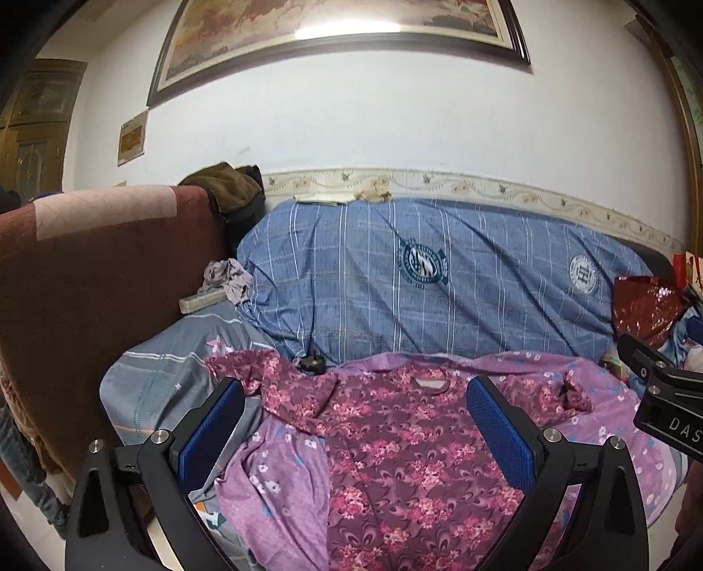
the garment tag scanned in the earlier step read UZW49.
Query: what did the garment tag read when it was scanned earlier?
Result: the garment tag read UZW49.
Query: Could you tell me how far apart the spot at (269, 474) and the blue plaid cover near (396, 281) really are in mm? Return JSON.
Result: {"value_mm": 607}
Query: Please report the distance between the lens and the shirt near (391, 444). Report lengths in mm. Return JSON.
Result: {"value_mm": 477}
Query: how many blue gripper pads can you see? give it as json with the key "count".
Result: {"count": 2}
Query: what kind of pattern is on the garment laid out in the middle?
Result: pink flowers on a dark purplish-red background
Query: How far does the blue plaid cover near (396, 281) lie from the point of view of this shot in mm? Return JSON.
Result: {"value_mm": 801}
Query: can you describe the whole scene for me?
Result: it's an indoor room with a sofa or bed covered in fabric against a white wall, and a long-sleeved garment is spread out on it. a big framed picture hangs above, and there are folded or draped cloths and bags around the sides. black gripper jaws with blue pads show at the bottom of the view.
